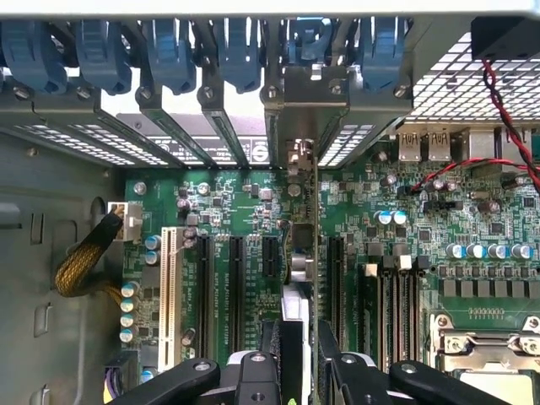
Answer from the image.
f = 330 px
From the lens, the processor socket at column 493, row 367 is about 0.199 metres away.
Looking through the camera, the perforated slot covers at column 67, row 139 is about 0.141 metres away.
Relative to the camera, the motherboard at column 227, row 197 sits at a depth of 0.216 metres.
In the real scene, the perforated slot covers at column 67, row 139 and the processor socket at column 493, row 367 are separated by 0.261 metres, point to point.
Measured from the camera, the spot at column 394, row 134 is 0.191 metres away.
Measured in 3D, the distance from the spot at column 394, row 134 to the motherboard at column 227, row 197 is 0.109 metres.
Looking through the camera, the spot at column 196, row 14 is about 0.066 metres away.
